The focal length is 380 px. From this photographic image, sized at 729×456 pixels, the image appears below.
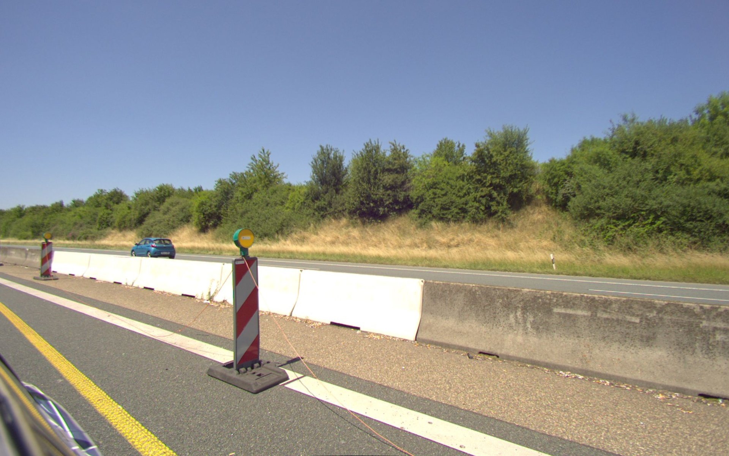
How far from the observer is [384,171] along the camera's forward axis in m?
35.8

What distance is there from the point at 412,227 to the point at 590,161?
13456 mm

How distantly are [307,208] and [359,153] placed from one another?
8.31m

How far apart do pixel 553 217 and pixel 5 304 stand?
28.1 meters

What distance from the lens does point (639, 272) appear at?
1705 cm

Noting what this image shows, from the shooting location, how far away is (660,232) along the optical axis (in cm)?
2030

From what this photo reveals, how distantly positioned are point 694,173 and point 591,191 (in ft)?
16.3

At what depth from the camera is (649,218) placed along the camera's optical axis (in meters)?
21.1

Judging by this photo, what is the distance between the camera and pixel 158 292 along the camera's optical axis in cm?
938

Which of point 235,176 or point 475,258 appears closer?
point 475,258

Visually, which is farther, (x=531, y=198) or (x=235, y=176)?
(x=235, y=176)

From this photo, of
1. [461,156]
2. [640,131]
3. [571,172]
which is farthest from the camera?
[461,156]

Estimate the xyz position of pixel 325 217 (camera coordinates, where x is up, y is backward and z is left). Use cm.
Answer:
(89, -3982, 345)

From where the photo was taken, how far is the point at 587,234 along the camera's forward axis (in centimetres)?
2252

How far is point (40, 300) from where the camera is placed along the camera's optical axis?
8291mm

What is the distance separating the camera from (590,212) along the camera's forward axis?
75.6 feet

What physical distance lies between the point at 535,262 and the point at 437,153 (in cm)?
1830

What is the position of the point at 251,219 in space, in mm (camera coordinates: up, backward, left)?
(792, -42738, 12109)

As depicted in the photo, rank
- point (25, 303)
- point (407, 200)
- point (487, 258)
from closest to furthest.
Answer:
point (25, 303) → point (487, 258) → point (407, 200)

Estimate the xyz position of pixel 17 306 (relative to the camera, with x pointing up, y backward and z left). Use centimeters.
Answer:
(-157, -765, 689)

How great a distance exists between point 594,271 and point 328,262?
1702 cm

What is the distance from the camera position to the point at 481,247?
2608 cm

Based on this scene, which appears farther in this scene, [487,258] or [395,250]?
[395,250]
